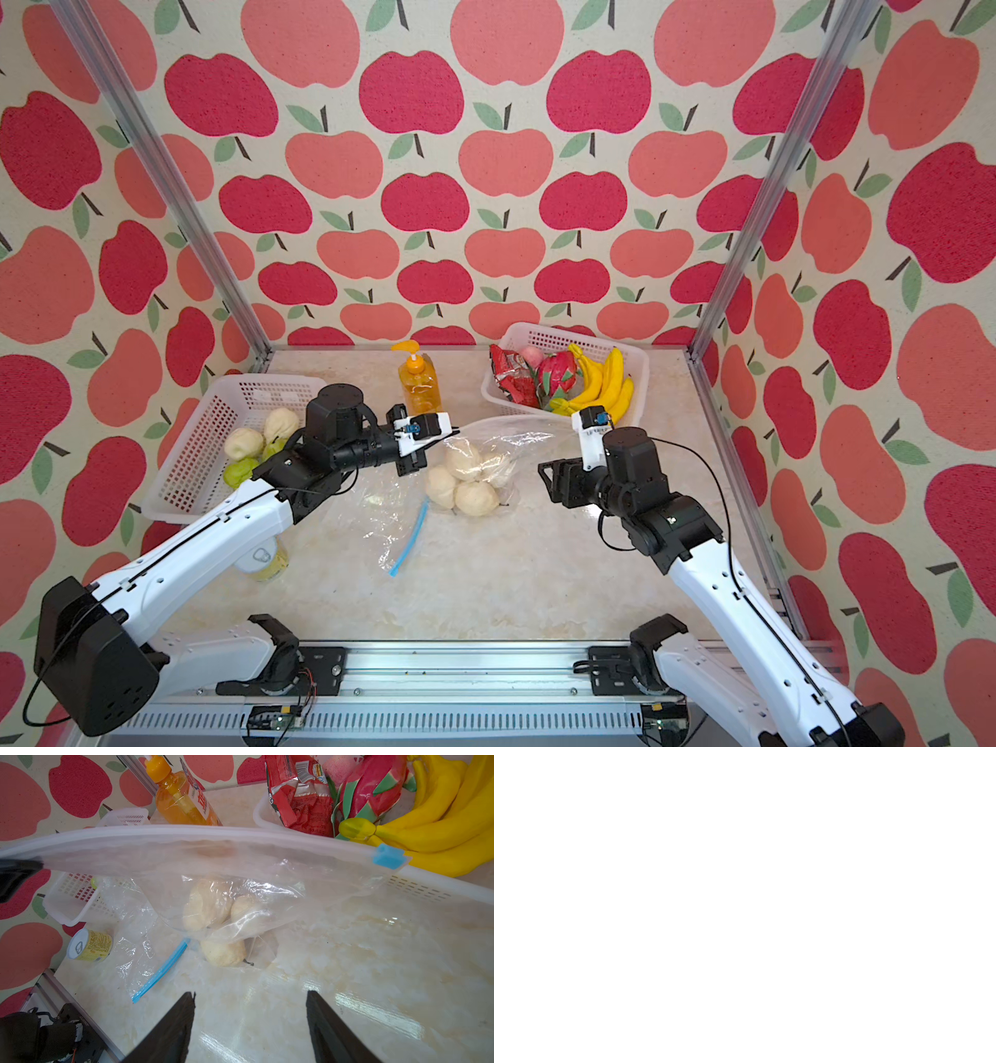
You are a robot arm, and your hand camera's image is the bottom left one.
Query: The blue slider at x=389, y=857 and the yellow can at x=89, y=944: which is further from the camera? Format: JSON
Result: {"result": "yellow can"}
